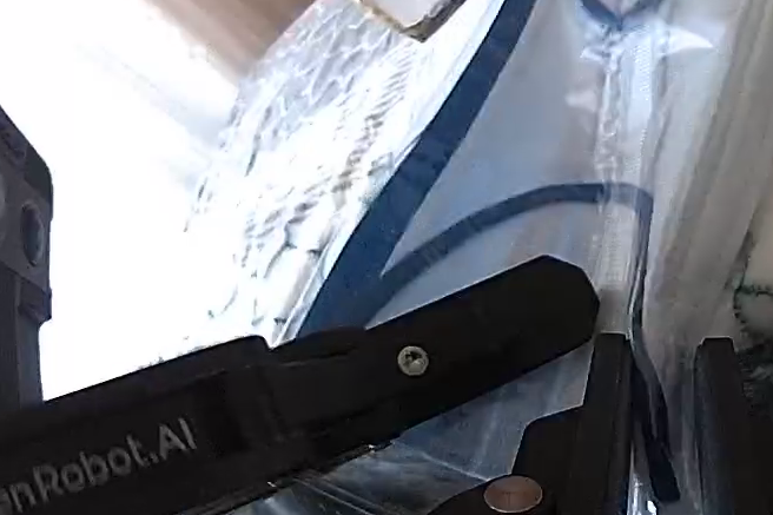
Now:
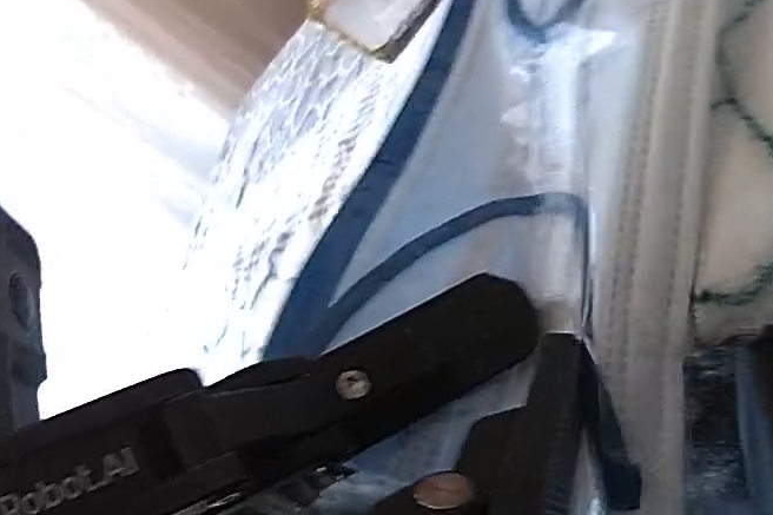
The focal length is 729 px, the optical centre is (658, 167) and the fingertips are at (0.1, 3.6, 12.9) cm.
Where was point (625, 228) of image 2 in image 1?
[689, 222]
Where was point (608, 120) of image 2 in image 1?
[684, 116]
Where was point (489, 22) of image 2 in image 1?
[558, 7]
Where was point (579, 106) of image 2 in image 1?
[655, 99]
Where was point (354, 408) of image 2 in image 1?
[410, 385]
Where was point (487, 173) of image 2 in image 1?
[547, 157]
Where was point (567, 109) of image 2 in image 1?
[642, 100]
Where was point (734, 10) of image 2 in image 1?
out of view
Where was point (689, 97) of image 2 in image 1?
[772, 100]
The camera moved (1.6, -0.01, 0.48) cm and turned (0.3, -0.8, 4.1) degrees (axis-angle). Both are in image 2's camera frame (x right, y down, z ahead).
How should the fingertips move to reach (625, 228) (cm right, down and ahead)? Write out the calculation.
Same point in image 1: (689, 222)
Lens distortion: small
Without the rotation = (689, 222) rotated by (-0.3, 0.8, -4.1) degrees = (703, 223)
Disparity in x = 703 - 625 = 78 px
Pixels from centre = 703 - 658 = 45 px
Depth = (focal length · move right - pixels from centre · move ahead) / disparity = (729 · 1.6 - 45 · 0.48) / 78 = (1166.4 - 21.6) / 78 = 1144.8 / 78 = 14.7 cm
Right of the camera = (x - centre x) · depth / focal length = (625 - 658) · 14.7 / 729 = -0.7 cm
Down from the camera = (y - centre y) · depth / focal length = (228 - 167) · 14.7 / 729 = 1.2 cm
Offset = (right, down, depth) - fingertips = (-0.7, 1.2, 14.7) - (0.1, 3.6, 12.9) = (-0.8, -2.4, 1.8) cm
Between the fingers? no
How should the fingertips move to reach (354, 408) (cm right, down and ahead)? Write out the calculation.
Same point in image 1: (410, 385)
Lens distortion: too large to triangulate
Estimated depth ≈ 11.0 cm
Right of the camera ≈ -5.1 cm
Down from the camera ≈ 4.0 cm
Offset = (right, down, depth) - fingertips = (-5.1, 4.0, 11.0) - (0.1, 3.6, 12.9) = (-5.2, 0.4, -1.9) cm
Between the fingers? no
